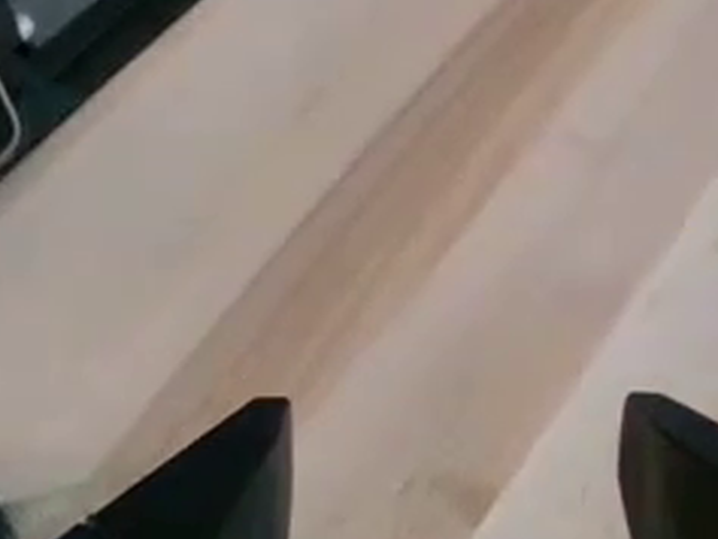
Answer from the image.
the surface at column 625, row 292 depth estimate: 240 millimeters
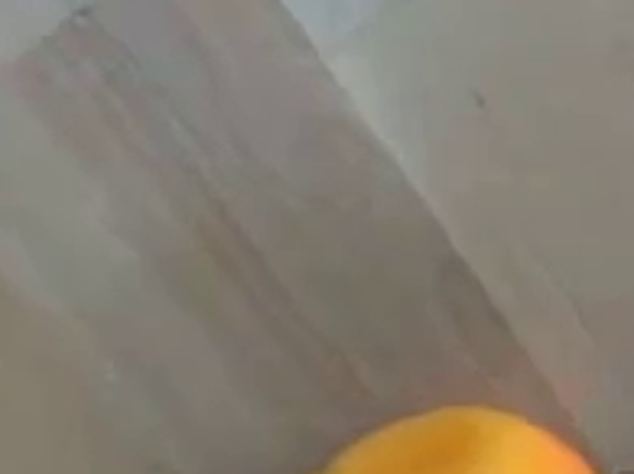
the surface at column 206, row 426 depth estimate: 118 millimeters
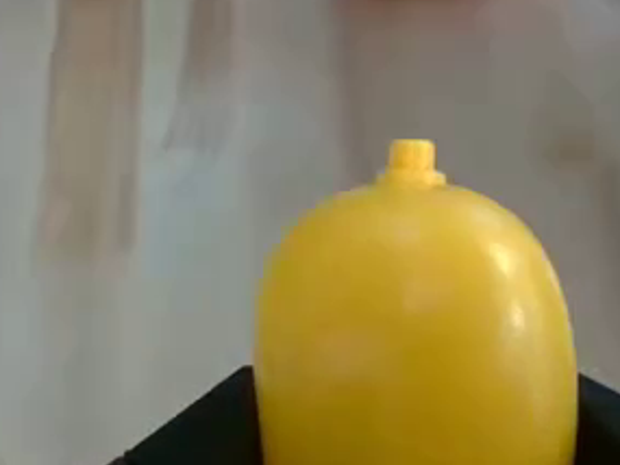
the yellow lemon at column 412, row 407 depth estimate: 77 millimeters
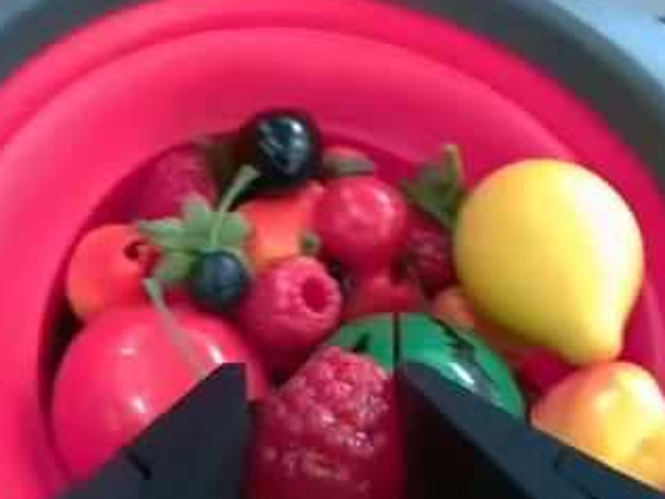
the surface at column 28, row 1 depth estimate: 157 millimeters
